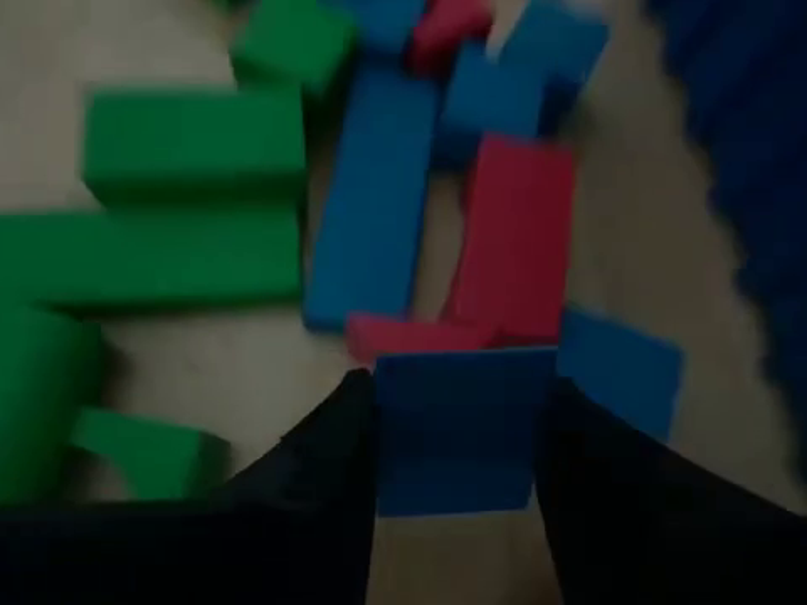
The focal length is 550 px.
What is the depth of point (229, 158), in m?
0.150
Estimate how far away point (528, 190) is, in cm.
16.3
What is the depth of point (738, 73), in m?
0.184
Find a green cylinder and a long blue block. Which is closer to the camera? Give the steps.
Green cylinder: at (4, 404), depth ≈ 12.7 cm
Long blue block: at (375, 192), depth ≈ 16.9 cm
Depths: 12.7 < 16.9
Answer: green cylinder
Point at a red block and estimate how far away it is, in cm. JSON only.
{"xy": [511, 236], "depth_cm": 15.8}
